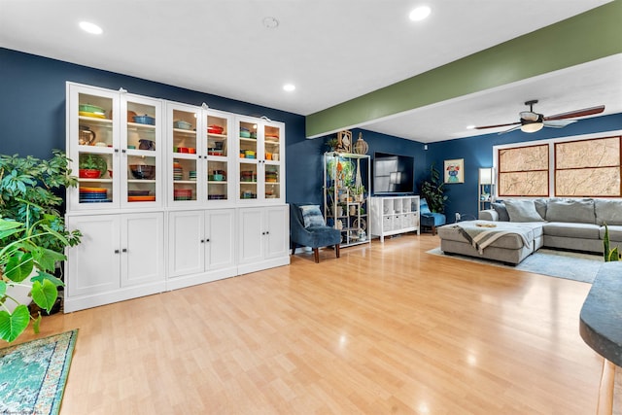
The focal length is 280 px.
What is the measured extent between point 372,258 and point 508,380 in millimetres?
3036

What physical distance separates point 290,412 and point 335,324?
1.00 m

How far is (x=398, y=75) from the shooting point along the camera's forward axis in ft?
10.8

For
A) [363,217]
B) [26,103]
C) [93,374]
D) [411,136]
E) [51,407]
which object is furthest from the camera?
[411,136]

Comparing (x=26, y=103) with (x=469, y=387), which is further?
(x=26, y=103)

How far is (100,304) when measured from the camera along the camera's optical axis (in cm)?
280

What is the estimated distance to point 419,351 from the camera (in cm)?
196

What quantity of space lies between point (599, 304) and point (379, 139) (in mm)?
6086

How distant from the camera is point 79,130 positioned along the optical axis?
2.79 metres

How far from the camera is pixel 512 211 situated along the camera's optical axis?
18.4ft

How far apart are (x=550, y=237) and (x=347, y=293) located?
4346 millimetres

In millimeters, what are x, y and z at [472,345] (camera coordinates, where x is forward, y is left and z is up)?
(2020, -1184, -1010)

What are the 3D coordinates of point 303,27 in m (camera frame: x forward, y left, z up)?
(2.34, 0.06, 1.53)

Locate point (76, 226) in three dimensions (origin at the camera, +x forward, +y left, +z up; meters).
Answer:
(2.67, 2.27, -0.19)

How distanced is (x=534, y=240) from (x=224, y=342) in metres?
5.08

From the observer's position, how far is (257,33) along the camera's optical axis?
242cm

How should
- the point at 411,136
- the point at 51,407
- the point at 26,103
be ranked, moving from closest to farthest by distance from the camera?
the point at 51,407
the point at 26,103
the point at 411,136

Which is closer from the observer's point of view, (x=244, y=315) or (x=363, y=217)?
(x=244, y=315)

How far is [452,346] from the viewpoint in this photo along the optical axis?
2.01 metres

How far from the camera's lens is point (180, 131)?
11.2 ft

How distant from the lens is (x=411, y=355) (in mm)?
1911

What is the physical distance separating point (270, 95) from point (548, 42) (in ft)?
10.0

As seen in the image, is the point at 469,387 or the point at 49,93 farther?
the point at 49,93
